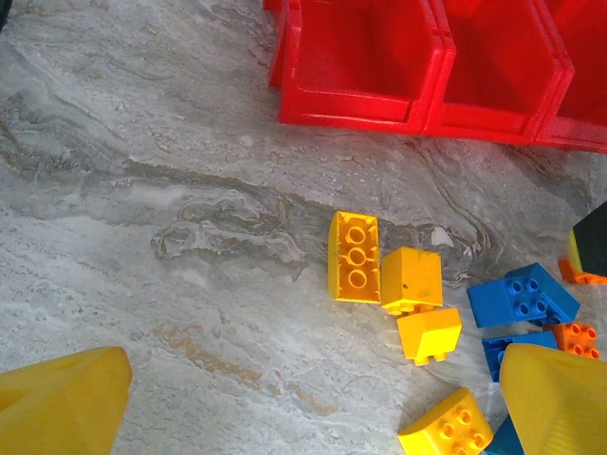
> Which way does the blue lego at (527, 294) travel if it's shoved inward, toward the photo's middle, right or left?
left
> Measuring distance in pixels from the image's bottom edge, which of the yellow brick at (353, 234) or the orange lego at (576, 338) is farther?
the yellow brick
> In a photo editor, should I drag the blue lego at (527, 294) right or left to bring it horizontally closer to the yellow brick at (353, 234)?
left
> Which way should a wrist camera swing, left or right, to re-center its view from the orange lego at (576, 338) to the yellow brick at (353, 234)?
left
